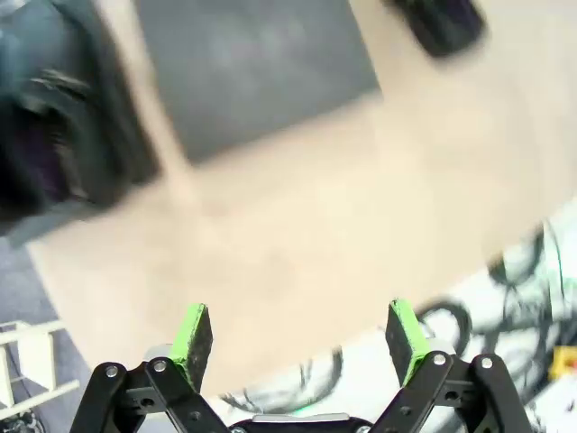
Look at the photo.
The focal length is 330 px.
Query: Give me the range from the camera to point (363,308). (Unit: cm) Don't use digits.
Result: forty centimetres
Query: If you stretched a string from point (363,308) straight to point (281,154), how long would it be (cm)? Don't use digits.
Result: twenty-two centimetres
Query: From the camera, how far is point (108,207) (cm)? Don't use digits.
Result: twenty-eight centimetres
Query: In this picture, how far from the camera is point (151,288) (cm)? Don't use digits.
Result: thirty-seven centimetres
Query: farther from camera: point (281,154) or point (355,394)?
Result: point (355,394)
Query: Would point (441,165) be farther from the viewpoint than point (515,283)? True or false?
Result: false
